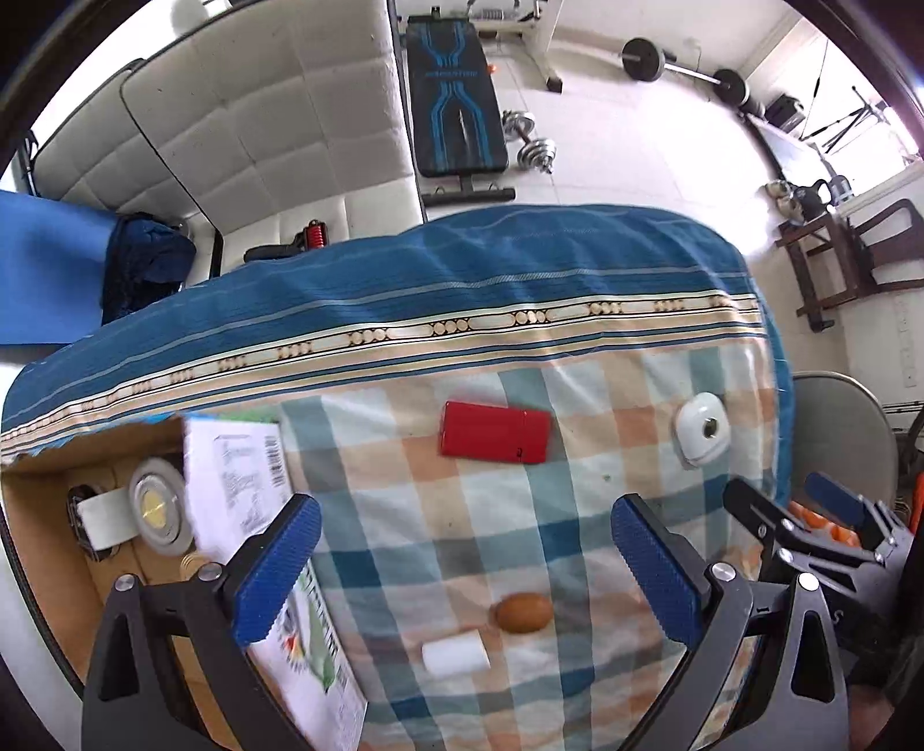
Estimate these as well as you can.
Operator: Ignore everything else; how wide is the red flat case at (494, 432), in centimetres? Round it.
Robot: 4 cm
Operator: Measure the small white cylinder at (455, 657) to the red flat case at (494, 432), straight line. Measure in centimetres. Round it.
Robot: 16 cm
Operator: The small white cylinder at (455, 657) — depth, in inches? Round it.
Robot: 8 in
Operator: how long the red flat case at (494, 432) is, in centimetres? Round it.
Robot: 7 cm
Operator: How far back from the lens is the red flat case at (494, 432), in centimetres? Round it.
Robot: 22 cm
